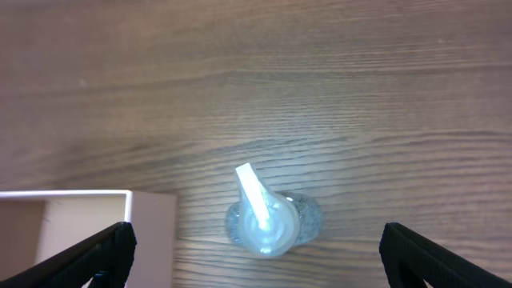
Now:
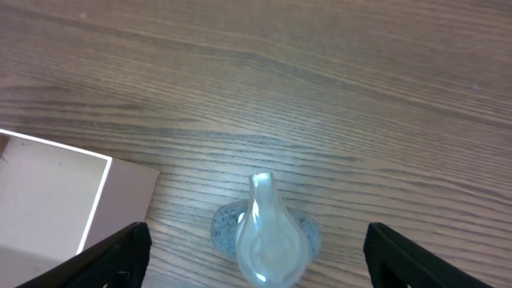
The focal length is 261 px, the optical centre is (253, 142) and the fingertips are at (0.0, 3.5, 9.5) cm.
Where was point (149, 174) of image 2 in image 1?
[168, 199]
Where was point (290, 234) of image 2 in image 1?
[277, 207]
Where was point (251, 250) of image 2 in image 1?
[250, 229]
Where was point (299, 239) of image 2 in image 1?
[288, 209]
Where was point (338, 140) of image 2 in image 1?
[326, 125]
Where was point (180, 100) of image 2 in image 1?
[179, 130]
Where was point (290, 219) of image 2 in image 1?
[276, 196]
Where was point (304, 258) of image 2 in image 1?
[294, 223]
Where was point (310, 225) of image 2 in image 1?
[309, 202]
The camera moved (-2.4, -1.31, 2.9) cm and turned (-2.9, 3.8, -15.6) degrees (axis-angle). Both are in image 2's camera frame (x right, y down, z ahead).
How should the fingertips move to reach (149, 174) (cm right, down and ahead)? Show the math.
In image 1: (168, 199)
Lens distortion: small
Corrected for the turn = (168, 199) rotated by (2.9, -3.8, 15.6) degrees = (139, 159)
Disparity in y = 159 - 174 = -15 px
Pixels from centre = 159 - 142 = 17 px
Depth = (focal length * move down - pixels from centre * move ahead) / disparity = (261 * (-1.31) - 17 * 2.9) / (-15) = (-341.91 - 49.3) / (-15) = -391.21 / (-15) = 26.1 cm
Right of the camera = (x - centre x) * depth / focal length = (149 - 253) * 26.1 / 261 = -10.4 cm
Down from the camera = (y - centre y) * depth / focal length = (174 - 142) * 26.1 / 261 = 3.2 cm
Offset = (right, down, depth) - fingertips = (-10.4, 3.2, 26.1) - (0.0, 3.5, 9.5) = (-10.4, -0.3, 16.6) cm
Between the fingers? no
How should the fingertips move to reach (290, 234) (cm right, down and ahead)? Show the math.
In image 1: (277, 207)
Lens distortion: small
Corrected for the turn = (277, 207) rotated by (2.9, -3.8, 15.6) degrees = (243, 195)
Disparity in x = 243 - 290 = -47 px
Pixels from centre = 243 - 253 = -10 px
Depth = (focal length * move right - pixels from centre * move ahead) / disparity = (261 * (-2.4) - (-10) * 2.9) / (-47) = (-626.4 - (-29)) / (-47) = -597.4 / (-47) = 12.7 cm
Right of the camera = (x - centre x) * depth / focal length = (290 - 253) * 12.7 / 261 = 1.8 cm
Down from the camera = (y - centre y) * depth / focal length = (234 - 142) * 12.7 / 261 = 4.5 cm
Offset = (right, down, depth) - fingertips = (1.8, 4.5, 12.7) - (0.0, 3.5, 9.5) = (1.8, 1.0, 3.2) cm
Between the fingers? no
